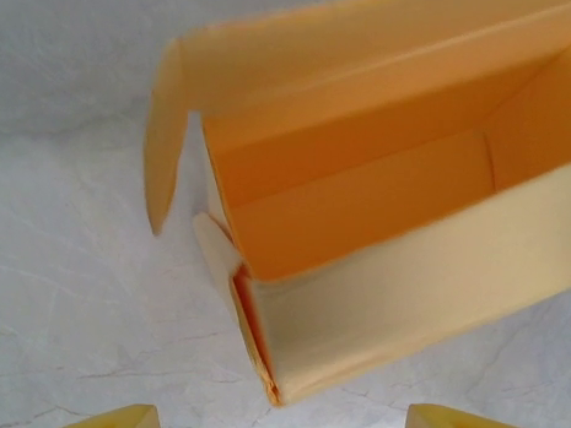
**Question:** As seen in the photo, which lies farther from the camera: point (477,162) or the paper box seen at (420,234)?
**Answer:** point (477,162)

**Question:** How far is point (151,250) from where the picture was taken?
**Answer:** ~21.0 cm

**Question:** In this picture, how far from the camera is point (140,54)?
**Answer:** ~21.1 cm

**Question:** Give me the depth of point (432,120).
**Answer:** ~20.2 cm

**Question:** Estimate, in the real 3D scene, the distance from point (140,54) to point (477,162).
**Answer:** ~16.6 cm

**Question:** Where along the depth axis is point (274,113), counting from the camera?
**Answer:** ~13.5 cm

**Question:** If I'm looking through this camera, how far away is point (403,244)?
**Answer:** ~11.7 cm

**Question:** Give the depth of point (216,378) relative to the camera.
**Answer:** ~21.6 cm

